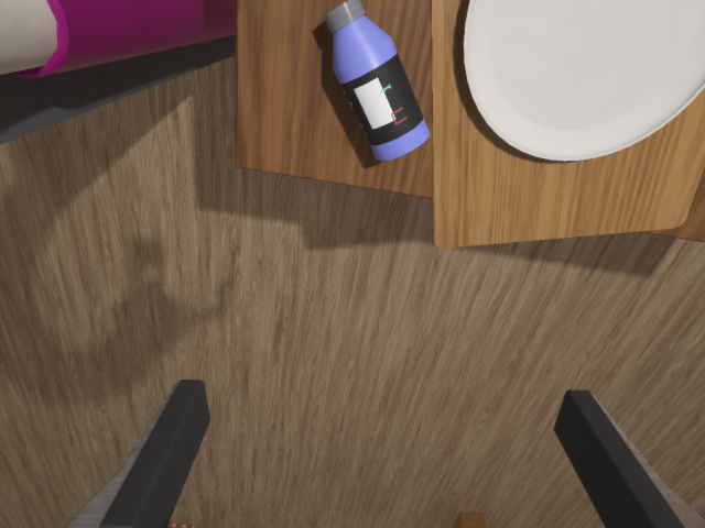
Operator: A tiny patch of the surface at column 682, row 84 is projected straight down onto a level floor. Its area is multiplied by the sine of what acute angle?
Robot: approx. 68 degrees
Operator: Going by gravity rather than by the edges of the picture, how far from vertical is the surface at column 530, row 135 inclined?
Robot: approx. 69 degrees
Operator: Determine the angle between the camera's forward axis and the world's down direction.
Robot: approx. 32 degrees
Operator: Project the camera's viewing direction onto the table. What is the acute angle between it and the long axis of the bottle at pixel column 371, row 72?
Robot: approx. 29 degrees
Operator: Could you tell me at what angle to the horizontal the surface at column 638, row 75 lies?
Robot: approx. 0 degrees
